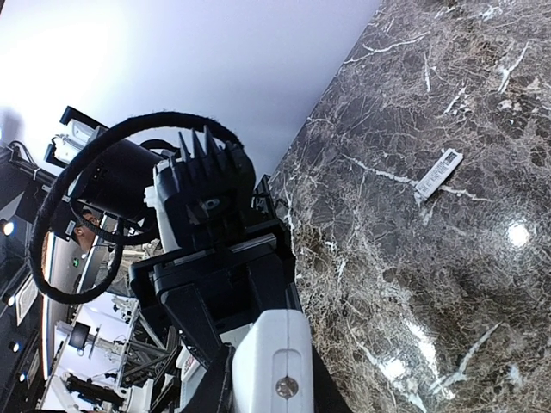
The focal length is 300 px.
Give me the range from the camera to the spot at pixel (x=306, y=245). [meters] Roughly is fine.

0.44 meters, roughly.

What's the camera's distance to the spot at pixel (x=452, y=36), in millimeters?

296 millimeters, roughly.

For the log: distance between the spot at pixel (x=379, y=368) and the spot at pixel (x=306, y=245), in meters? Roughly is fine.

The distance is about 0.24 meters.

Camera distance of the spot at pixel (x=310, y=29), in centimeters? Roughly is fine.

It's roughly 61 centimeters from the lens.

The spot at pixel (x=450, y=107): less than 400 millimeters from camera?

Yes

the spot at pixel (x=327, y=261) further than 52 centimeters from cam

No

